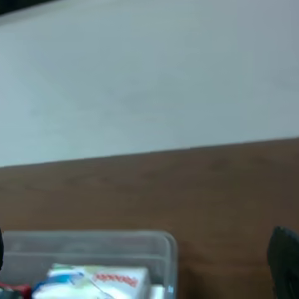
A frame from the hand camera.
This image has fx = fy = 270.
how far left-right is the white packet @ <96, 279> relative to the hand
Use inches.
1.7 inches left
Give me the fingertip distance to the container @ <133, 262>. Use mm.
around 241 millimeters
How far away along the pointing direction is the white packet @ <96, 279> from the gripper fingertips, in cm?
around 13.8 centimeters
